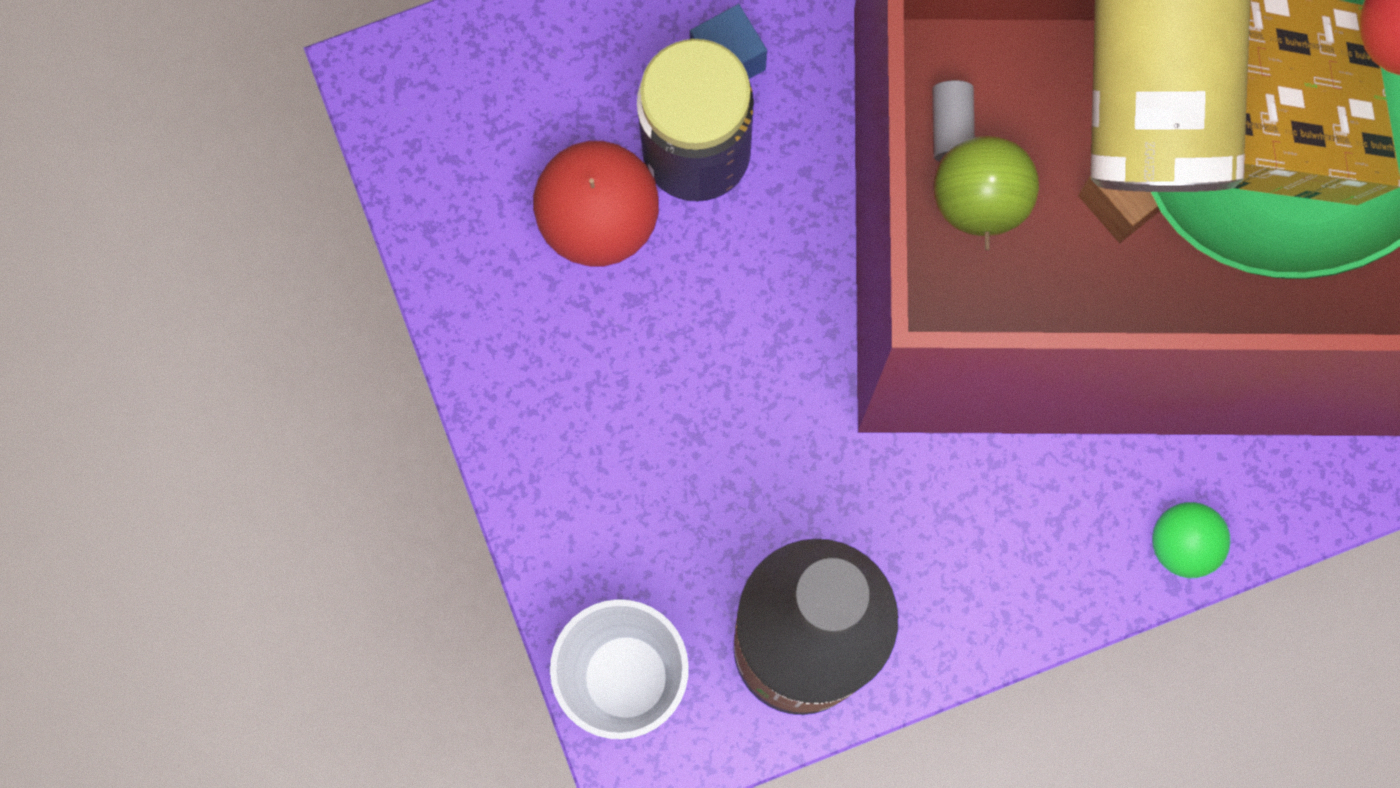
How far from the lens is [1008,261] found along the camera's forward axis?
44.61 inches

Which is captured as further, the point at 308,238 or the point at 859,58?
the point at 308,238

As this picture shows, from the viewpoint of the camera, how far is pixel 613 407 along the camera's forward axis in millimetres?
1120

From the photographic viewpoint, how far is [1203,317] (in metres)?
1.126

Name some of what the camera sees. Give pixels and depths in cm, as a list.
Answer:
- cup (619, 669): 108.6 cm
- bottle (813, 626): 79.9 cm

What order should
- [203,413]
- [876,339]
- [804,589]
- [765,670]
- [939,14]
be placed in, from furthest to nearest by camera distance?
[203,413] → [939,14] → [876,339] → [765,670] → [804,589]

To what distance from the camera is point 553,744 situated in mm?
1731

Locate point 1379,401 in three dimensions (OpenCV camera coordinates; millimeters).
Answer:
(357, 4, 1016)

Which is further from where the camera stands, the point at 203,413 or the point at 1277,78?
the point at 203,413

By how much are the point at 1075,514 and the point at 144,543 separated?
984mm

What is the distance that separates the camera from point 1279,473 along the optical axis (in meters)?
1.110

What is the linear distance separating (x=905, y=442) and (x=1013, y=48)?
24.9 cm

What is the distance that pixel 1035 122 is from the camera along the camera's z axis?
1150mm

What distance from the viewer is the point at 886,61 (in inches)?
37.02

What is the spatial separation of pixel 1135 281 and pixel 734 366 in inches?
9.44

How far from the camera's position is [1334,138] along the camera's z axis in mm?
1022

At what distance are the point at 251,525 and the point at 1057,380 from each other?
1.005 meters

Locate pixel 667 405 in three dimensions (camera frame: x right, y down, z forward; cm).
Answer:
(-1.9, 0.7, 112.0)
